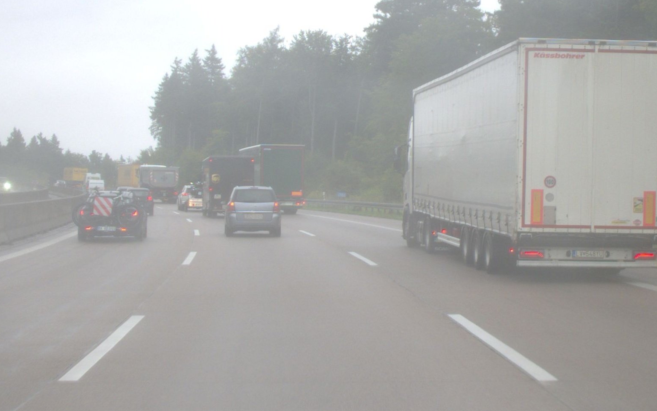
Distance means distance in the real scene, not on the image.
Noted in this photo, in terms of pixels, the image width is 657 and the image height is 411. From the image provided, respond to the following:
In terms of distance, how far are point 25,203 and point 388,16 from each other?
59.8 ft

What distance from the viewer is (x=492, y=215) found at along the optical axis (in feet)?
89.0

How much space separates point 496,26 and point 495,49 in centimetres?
36

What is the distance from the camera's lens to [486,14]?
22816 millimetres

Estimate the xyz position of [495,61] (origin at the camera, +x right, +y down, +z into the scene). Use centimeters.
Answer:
(262, -224, 2292)

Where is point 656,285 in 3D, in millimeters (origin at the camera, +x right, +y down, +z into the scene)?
(5161, 1244, 22942)

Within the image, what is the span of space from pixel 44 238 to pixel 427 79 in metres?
18.2

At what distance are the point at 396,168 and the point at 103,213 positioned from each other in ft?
56.0

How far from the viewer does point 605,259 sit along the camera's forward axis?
2317 cm

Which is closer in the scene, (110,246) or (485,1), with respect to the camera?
(485,1)

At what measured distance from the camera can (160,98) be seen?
3884 cm

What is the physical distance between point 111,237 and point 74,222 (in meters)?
1.07

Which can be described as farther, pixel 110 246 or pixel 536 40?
pixel 110 246

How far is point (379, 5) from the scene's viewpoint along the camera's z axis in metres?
23.0

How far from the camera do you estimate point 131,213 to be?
3893 cm

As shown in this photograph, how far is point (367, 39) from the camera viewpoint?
22942 mm

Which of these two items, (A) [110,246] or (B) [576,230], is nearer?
(B) [576,230]

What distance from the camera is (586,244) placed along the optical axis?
22.9 m

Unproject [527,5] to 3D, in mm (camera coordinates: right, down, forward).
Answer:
(3104, -3102, 22803)

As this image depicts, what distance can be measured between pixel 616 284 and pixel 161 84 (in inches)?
741

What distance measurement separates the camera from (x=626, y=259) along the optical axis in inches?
911
